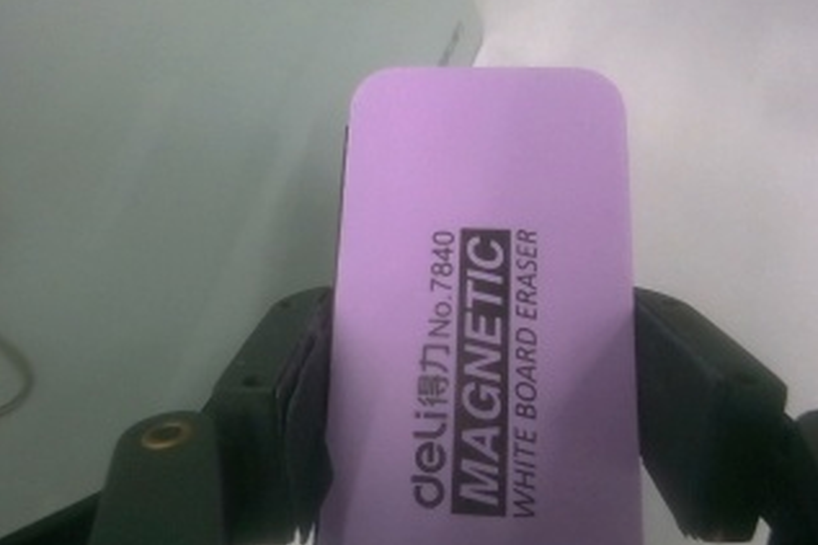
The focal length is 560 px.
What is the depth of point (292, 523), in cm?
7.3
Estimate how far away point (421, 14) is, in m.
0.17
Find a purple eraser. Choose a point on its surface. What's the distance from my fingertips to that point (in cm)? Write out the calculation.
Where the fingertips would meet: pixel (468, 331), depth ≈ 11.4 cm
Purple eraser: pixel (483, 507), depth ≈ 8.3 cm
Forward = object depth − fingertip depth = 8.3 − 11.4 = -3.1 cm
Right of the fingertips ≈ 0.0 cm
Down from the fingertips ≈ 2.4 cm
Straight-line distance = √(forward² + right² + down²) = √((-3.1)² + 0.0² + 2.4²) = 3.9 cm
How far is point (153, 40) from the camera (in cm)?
9.5
